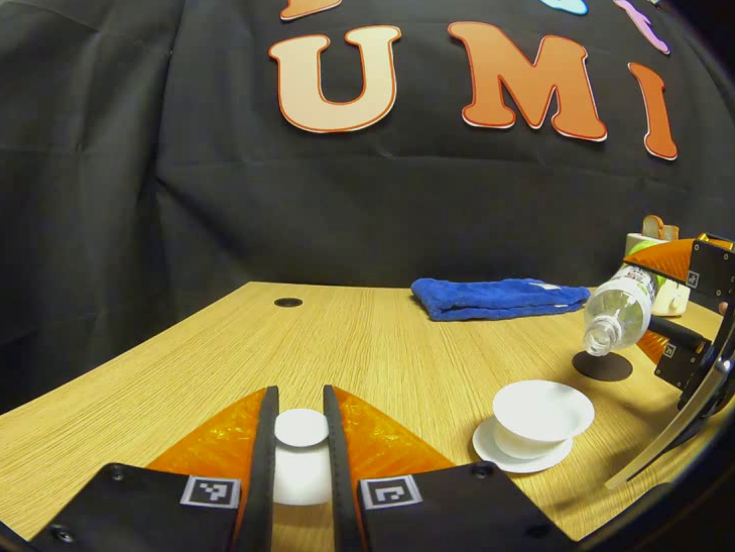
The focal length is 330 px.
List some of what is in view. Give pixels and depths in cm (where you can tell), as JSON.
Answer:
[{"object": "table", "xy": [215, 369], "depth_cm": 35.5}, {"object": "cup", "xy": [542, 410]}, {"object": "bottle", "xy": [613, 314]}, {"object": "white lid", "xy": [301, 430], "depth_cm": 10.9}]

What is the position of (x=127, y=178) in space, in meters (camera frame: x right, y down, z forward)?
(-0.530, -0.249, 0.546)

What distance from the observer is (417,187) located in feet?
2.25

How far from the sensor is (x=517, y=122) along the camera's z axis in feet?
1.97

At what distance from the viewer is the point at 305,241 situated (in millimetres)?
753

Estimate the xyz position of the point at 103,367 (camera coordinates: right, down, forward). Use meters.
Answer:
(-0.322, 0.144, 0.292)

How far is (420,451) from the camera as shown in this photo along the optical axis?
0.312ft

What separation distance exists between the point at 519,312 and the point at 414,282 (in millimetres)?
246

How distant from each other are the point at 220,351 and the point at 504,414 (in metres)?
0.37

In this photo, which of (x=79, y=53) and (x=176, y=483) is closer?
(x=176, y=483)

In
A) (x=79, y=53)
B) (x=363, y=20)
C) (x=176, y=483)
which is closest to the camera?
(x=176, y=483)

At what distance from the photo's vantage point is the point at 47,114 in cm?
29.9

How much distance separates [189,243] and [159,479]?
82.1cm

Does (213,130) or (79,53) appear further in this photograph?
(213,130)

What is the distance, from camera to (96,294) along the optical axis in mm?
493

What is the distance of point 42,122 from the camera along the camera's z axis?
0.29m

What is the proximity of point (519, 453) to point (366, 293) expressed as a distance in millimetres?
568

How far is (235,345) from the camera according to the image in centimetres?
43.6
